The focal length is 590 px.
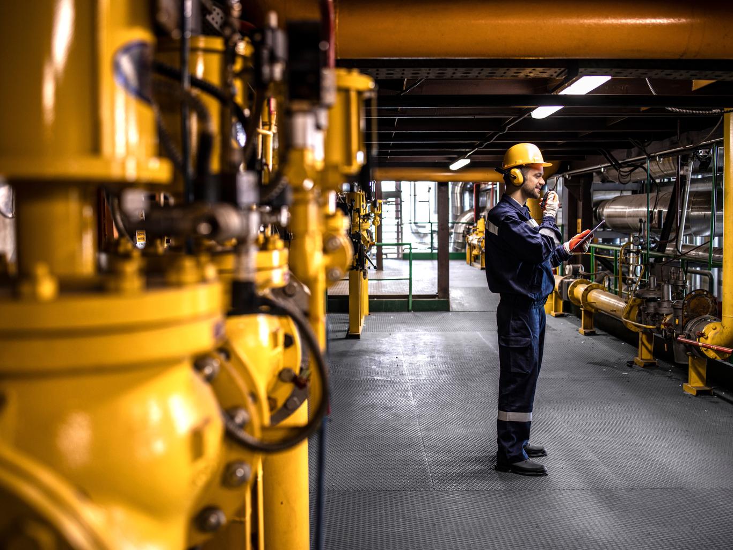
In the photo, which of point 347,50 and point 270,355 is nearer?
point 270,355

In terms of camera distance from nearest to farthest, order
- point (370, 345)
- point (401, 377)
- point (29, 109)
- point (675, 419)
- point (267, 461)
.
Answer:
point (29, 109)
point (267, 461)
point (675, 419)
point (401, 377)
point (370, 345)

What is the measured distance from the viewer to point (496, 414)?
4276 millimetres

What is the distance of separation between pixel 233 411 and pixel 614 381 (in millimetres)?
4768

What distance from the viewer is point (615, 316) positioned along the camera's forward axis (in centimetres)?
620

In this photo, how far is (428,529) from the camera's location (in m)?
2.69

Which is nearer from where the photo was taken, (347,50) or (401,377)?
(347,50)

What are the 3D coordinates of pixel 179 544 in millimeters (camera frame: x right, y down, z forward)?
(-275, 395, 868)

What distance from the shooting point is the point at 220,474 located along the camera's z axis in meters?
1.00

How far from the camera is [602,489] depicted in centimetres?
310

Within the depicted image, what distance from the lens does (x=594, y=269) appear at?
7534 millimetres

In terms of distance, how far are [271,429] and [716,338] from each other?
13.8 feet

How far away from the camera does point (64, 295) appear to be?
2.34 feet

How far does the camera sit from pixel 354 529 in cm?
269

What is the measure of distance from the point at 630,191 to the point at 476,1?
7.14 meters

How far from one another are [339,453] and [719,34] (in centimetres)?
282

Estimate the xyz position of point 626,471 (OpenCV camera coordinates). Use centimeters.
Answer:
(145, 109, 333)

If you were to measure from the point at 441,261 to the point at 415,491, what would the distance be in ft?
20.1

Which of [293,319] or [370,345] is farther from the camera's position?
[370,345]

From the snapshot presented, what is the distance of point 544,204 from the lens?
3.52 metres

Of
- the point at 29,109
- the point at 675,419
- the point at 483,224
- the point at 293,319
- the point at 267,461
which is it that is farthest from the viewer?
the point at 483,224

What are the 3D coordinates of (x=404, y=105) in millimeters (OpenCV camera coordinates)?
(255, -1151, 4046)

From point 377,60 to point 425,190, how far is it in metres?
19.5
